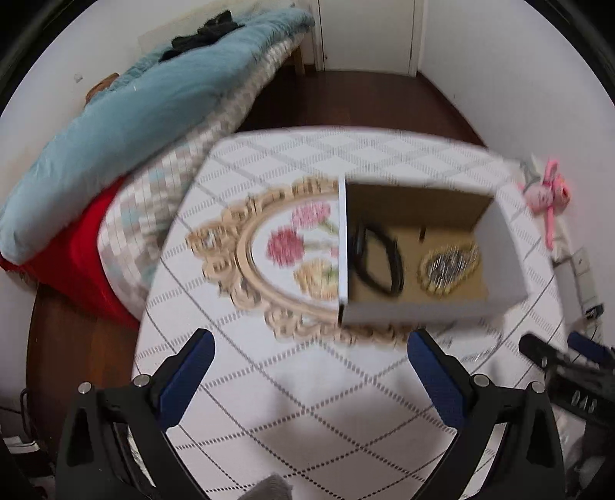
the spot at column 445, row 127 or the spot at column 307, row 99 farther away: spot at column 307, row 99
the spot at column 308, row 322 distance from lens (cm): 22
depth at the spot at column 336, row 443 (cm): 16
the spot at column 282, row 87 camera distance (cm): 144
